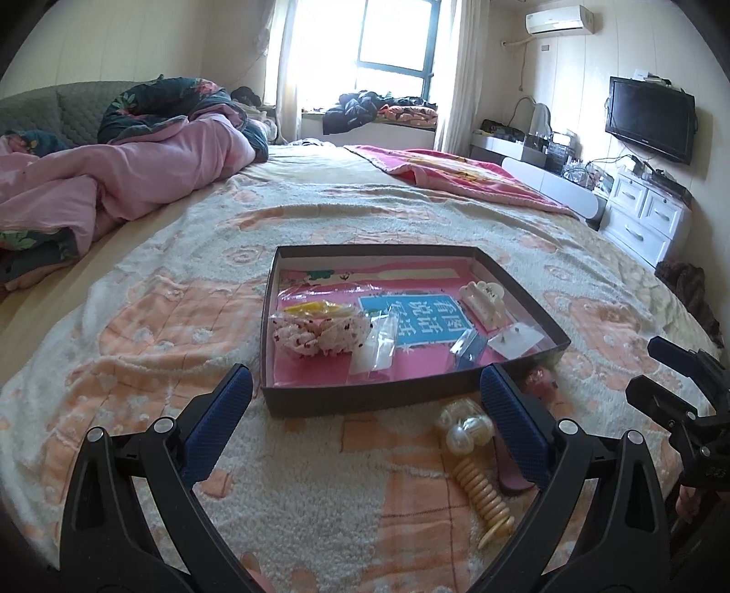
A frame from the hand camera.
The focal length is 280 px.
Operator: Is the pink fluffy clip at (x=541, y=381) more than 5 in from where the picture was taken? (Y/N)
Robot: Y
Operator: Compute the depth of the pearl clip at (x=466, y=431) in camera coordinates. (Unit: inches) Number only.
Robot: 7
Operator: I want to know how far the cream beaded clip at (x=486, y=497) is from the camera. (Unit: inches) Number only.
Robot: 5
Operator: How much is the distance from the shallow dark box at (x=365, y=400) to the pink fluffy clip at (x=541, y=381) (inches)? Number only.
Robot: 6
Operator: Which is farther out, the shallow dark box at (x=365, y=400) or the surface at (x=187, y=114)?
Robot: surface at (x=187, y=114)
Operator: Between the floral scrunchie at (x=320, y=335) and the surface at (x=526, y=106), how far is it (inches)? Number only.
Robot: 131
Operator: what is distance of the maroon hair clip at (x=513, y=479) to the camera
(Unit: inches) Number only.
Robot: 5
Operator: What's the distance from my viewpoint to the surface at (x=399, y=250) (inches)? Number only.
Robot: 16
